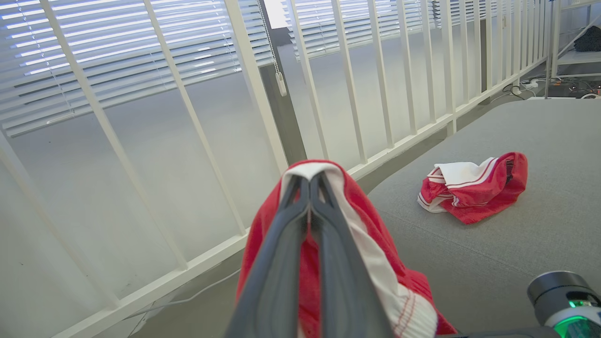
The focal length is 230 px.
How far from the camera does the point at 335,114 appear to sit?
3.803 ft

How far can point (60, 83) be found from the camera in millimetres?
510

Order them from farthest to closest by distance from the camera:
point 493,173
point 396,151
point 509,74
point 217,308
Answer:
point 509,74 → point 396,151 → point 217,308 → point 493,173

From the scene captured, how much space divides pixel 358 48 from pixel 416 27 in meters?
0.37

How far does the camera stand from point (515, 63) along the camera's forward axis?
1.74 m

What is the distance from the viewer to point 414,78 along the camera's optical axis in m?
1.23

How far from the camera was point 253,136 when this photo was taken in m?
0.98

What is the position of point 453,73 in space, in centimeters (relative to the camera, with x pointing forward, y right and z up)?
(132.7, 91.3, 51.8)

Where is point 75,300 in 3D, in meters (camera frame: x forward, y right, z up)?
(0.611, -0.644, -0.404)

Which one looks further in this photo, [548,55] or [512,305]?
[548,55]

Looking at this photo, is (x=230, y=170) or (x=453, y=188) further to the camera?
(x=230, y=170)

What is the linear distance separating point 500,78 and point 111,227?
2529 mm

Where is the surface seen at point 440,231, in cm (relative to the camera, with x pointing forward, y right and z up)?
(47.8, 29.9, -15.1)

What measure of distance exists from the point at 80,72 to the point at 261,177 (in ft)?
2.27

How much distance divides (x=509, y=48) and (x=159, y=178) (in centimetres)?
244.0

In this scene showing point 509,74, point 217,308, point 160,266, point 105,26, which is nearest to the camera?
point 105,26

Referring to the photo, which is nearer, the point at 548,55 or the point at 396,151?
the point at 396,151

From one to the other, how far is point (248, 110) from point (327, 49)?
0.41m

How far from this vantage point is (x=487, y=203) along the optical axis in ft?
1.49

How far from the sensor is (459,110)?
1382 millimetres

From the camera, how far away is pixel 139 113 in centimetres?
75.0

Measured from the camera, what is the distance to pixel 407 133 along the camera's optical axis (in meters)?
1.30

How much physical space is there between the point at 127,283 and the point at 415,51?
166.8cm
